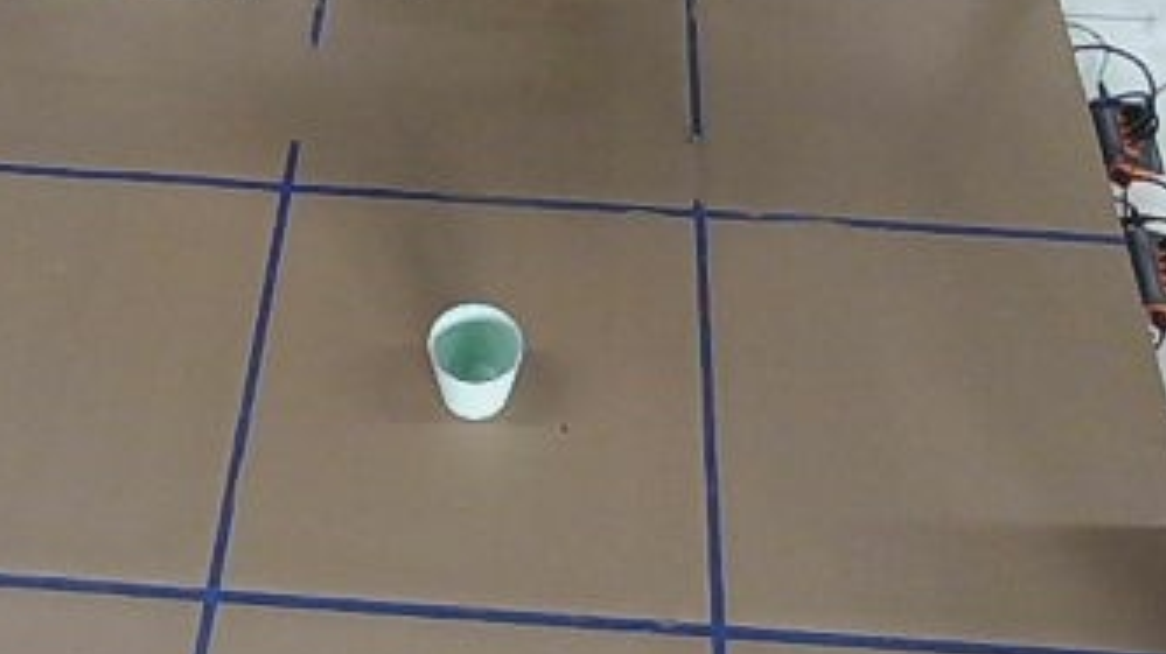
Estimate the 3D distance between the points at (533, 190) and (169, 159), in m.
0.359
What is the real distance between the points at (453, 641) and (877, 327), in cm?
47.7
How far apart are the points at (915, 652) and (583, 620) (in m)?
0.257
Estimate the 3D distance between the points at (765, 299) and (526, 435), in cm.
26.4
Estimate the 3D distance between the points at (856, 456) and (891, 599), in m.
0.122
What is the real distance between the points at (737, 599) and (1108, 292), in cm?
47.4
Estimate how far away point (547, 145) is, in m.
1.287
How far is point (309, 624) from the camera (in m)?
1.008
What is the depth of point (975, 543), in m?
1.050
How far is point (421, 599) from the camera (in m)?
1.021
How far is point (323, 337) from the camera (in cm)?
115.8
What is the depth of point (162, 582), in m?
1.030
